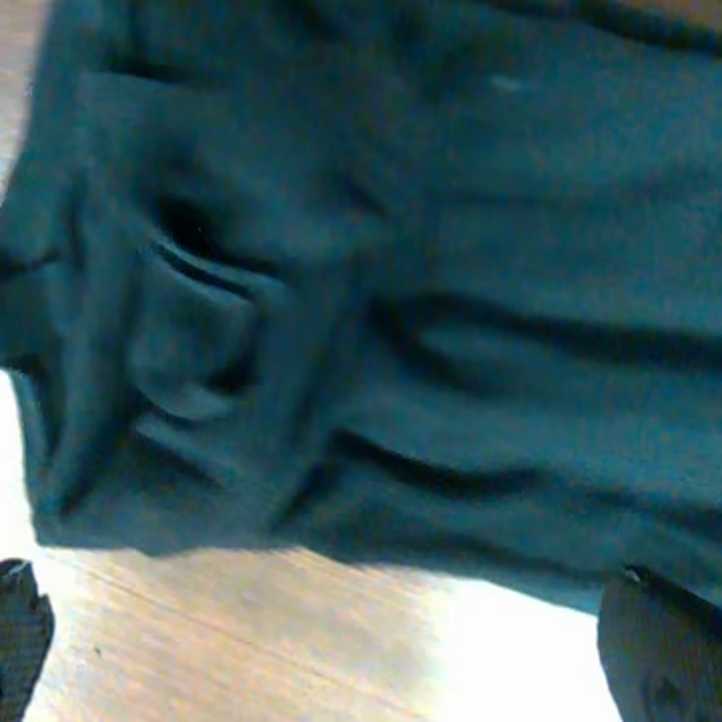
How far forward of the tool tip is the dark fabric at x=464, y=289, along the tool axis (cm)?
Approximately 9.8 centimetres.
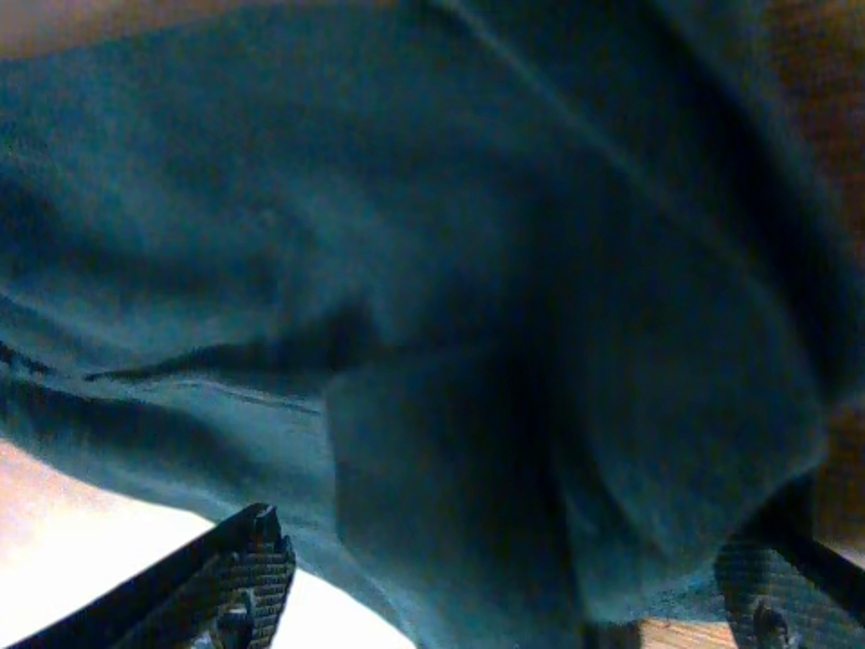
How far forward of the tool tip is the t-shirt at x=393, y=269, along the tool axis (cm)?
Approximately 2.4 centimetres.
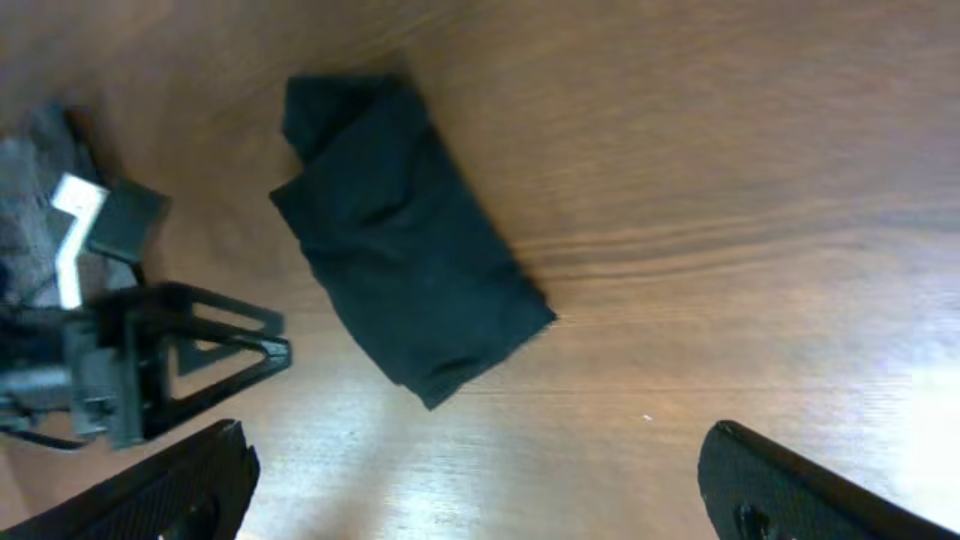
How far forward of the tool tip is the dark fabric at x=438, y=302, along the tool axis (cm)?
Approximately 22.1 centimetres.
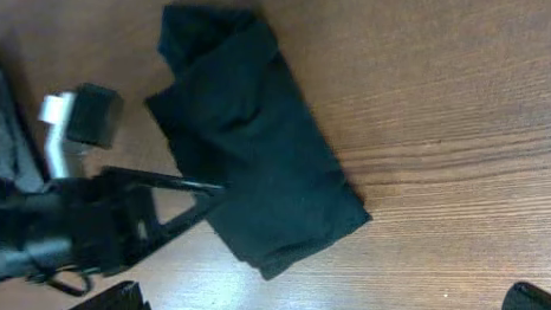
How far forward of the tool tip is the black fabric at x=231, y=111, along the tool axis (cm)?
Approximately 23.4 centimetres.
